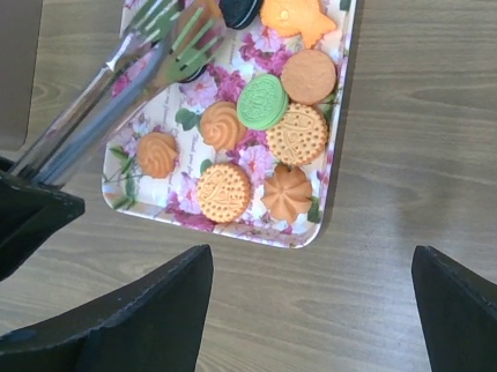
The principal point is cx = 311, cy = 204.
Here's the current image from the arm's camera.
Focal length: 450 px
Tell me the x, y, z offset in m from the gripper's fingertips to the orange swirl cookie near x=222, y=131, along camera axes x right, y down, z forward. (-0.070, -0.075, 0.211)
